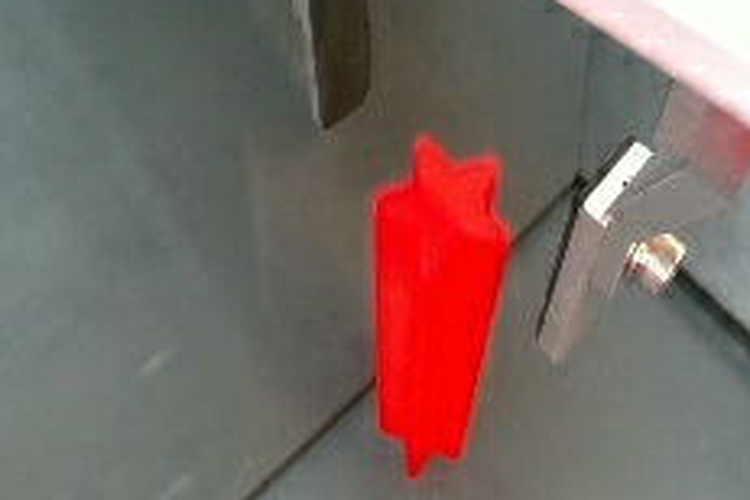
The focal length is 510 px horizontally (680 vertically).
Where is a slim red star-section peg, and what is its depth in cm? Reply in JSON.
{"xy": [439, 238], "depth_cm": 12.4}
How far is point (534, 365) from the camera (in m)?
0.228
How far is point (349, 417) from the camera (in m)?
0.213
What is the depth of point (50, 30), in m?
0.147
